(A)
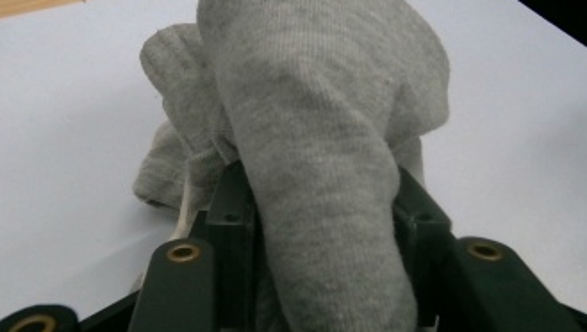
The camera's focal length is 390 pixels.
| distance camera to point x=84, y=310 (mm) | 157 |
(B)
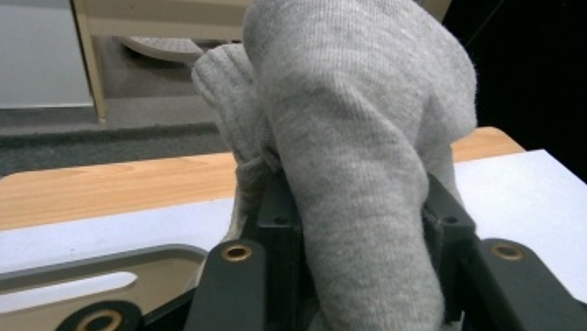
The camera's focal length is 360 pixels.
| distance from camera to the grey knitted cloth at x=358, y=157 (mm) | 74 |
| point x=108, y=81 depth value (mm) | 1545 |
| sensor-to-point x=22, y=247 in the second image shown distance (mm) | 305 |
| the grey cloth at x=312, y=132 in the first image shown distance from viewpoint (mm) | 73 |
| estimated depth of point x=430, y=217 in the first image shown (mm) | 81 |
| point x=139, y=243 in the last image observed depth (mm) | 330 |
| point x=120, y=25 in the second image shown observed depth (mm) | 1216 |
